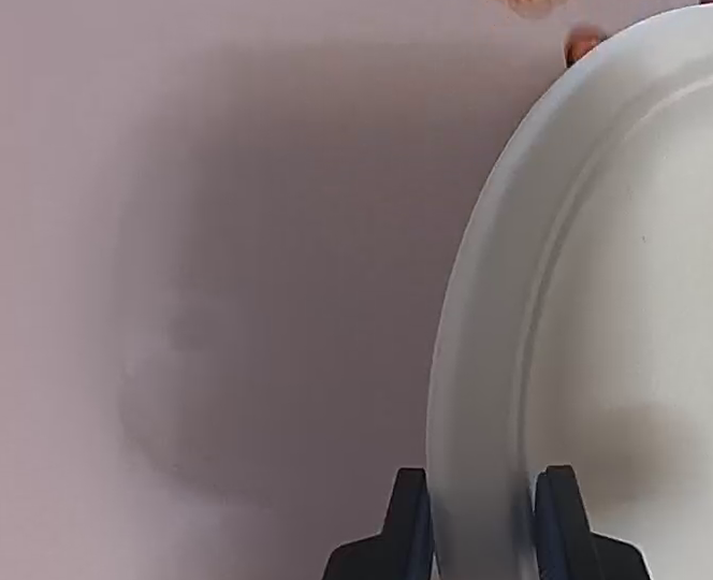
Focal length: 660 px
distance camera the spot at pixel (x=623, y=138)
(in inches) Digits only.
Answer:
5.1
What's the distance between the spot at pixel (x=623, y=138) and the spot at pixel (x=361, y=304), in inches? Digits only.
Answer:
3.5
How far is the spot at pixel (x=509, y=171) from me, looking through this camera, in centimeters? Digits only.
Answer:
12.6
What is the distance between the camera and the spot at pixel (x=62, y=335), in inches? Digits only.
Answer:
7.2
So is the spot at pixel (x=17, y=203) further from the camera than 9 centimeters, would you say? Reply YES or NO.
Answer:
YES.
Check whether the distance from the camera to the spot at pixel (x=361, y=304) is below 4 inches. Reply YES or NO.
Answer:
NO.
